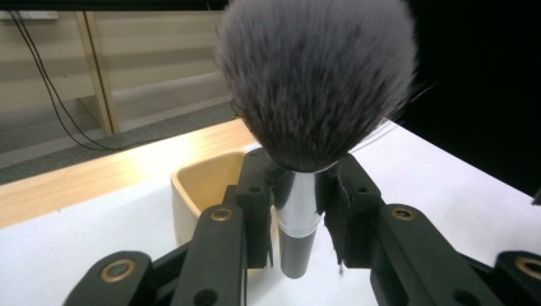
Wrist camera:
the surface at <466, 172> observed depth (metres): 0.50
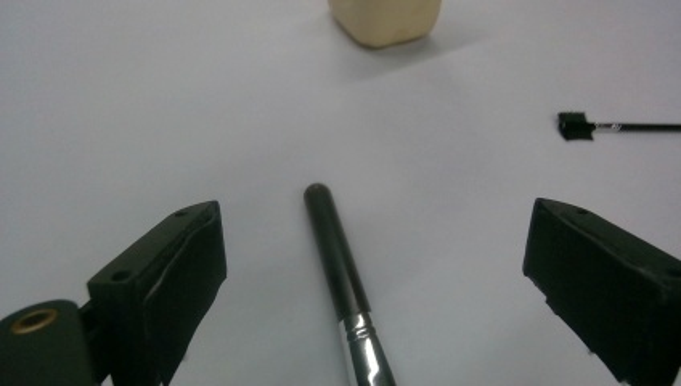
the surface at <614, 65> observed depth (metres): 0.32
